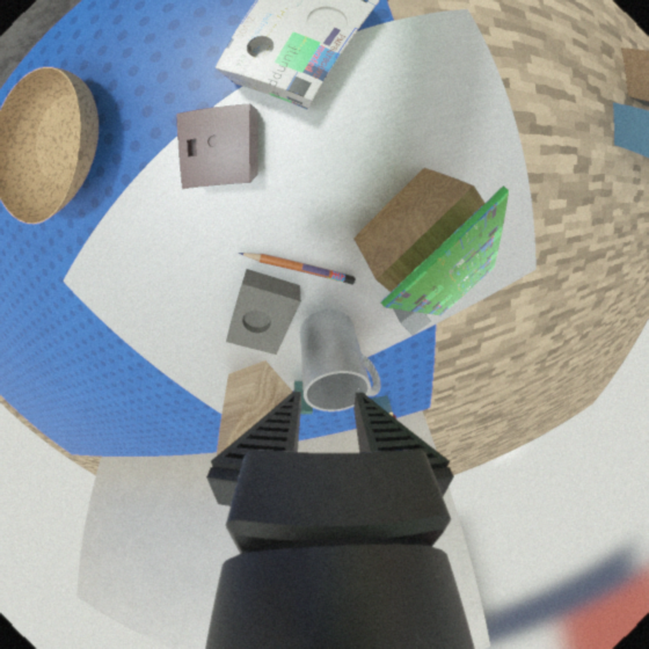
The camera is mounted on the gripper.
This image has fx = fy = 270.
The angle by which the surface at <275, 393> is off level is 66 degrees.
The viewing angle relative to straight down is 40 degrees.
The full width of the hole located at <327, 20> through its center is 26 millimetres.
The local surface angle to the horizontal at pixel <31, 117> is 49 degrees.
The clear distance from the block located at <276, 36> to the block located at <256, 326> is 167 millimetres.
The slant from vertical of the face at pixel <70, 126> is 90 degrees.
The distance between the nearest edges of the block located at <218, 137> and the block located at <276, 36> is 16 millimetres.
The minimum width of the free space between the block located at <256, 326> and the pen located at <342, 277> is 14 millimetres.
